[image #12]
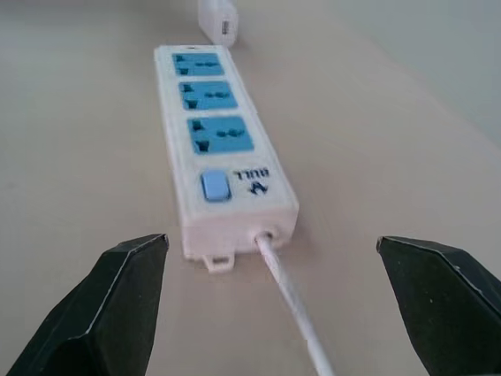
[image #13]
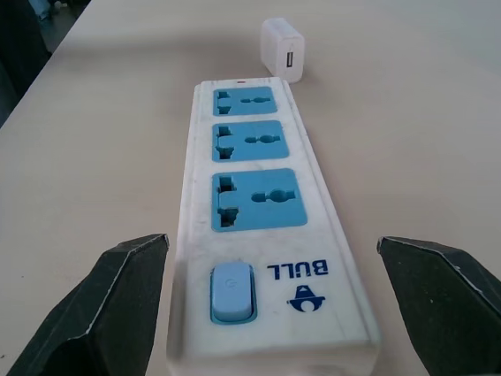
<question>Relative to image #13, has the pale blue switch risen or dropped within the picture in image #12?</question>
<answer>risen</answer>
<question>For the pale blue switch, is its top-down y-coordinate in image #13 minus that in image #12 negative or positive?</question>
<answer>positive</answer>
